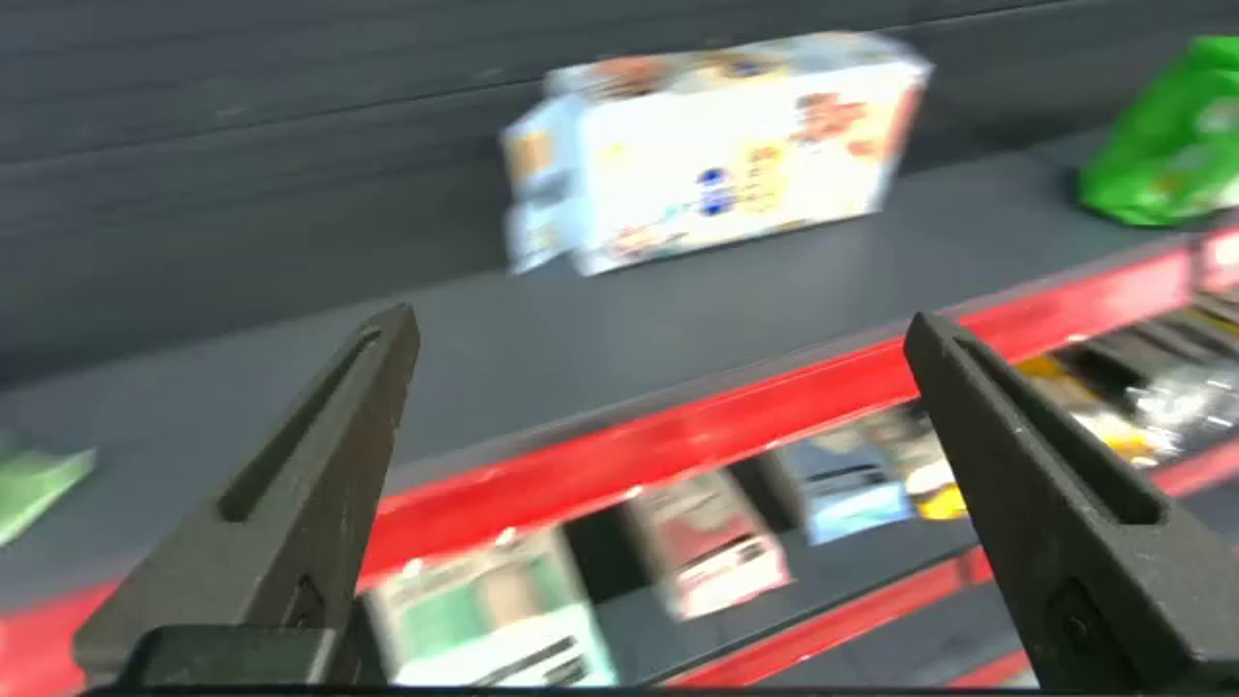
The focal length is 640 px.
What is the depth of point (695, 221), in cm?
36.7
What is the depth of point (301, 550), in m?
0.080
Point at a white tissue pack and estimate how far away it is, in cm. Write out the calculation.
Pixel: (717, 144)
Opposite edges: (705, 50), (729, 242)
Apparent size = √((729 - 705)² + (242 - 50)²) = 193 px
Real size ≈ 10.9 cm
Depth = focal length · real size / apparent size = 640 · 10.9 / 193 = 36.1 cm
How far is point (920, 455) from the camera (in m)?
0.699
